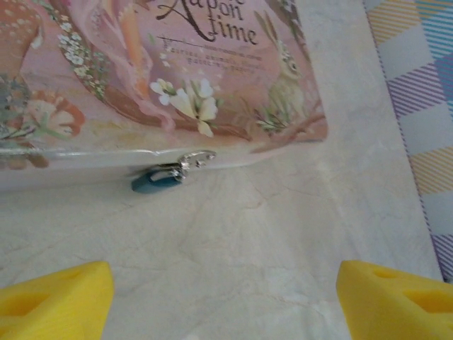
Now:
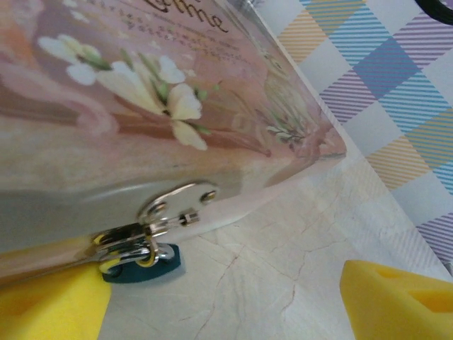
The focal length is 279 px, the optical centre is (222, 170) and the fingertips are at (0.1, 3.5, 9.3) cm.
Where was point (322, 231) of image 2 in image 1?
[311, 183]
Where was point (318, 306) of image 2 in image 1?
[275, 222]
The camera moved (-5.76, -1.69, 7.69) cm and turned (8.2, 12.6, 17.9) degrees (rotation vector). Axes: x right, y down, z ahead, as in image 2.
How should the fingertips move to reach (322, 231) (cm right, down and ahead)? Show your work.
Same point in image 1: (311, 183)
Lens distortion: small
Without the rotation = (311, 183) rotated by (-8.2, -12.6, -17.9) degrees = (254, 204)
Shift in x = 254 − 322 = -68 px
Pixels from centre = 254 − 222 = 32 px
Depth = (focal length × move right − pixels from centre × move ahead) / shift = (279 × (-5.76) − 32 × 7.69) / (-68) = (-1607.04 − 246.08) / (-68) = -1853.12 / (-68) = 27.3 cm
Right of the camera = (x − centre x) × depth / focal length = (322 − 222) × 27.3 / 279 = 9.8 cm
Down from the camera = (y − centre y) × depth / focal length = (231 − 170) × 27.3 / 279 = 6.0 cm
From the fingertips = (right, down, depth) − fingertips = (9.8, 6.0, 27.3) − (0.1, 3.5, 9.3) = (9.7, 2.5, 18.0) cm
Between the fingers? no
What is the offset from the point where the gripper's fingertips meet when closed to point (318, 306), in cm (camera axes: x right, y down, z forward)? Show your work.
Same point in image 1: (275, 222)
Lens distortion: small
Without the rotation = (275, 222) rotated by (-8.2, -12.6, -17.9) degrees = (234, 253)
Shift in x = 234 − 318 = -84 px
Pixels from centre = 234 − 222 = 12 px
Depth = (focal length × move right − pixels from centre × move ahead) / shift = (279 × (-5.76) − 12 × 7.69) / (-84) = (-1607.04 − 92.28) / (-84) = -1699.32 / (-84) = 20.2 cm
Right of the camera = (x − centre x) × depth / focal length = (318 − 222) × 20.2 / 279 = 7.0 cm
Down from the camera = (y − centre y) × depth / focal length = (306 − 170) × 20.2 / 279 = 9.8 cm
From the fingertips = (right, down, depth) − fingertips = (7.0, 9.8, 20.2) − (0.1, 3.5, 9.3) = (6.9, 6.3, 10.9) cm
Between the fingers? no
